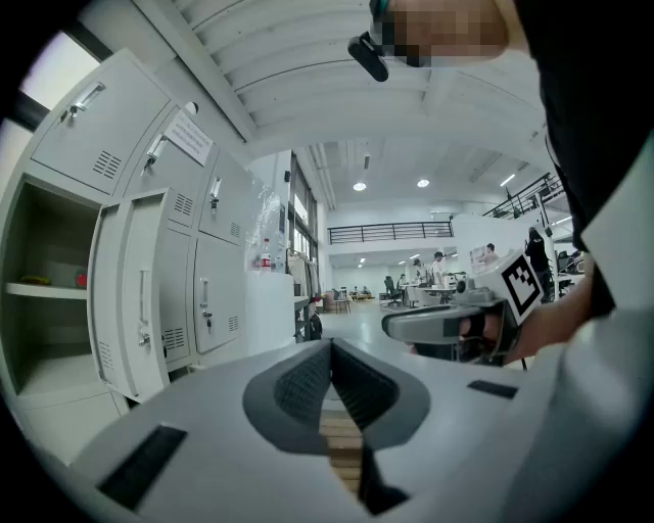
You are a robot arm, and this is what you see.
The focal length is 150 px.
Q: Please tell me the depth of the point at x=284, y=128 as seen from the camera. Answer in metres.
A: 1.490 m
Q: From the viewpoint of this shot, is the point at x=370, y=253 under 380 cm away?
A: no
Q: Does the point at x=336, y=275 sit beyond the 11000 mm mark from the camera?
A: no
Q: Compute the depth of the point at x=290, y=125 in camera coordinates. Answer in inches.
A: 58.6 in
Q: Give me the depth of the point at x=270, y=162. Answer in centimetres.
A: 217.3 cm
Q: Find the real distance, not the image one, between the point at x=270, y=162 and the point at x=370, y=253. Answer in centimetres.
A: 548.0 cm
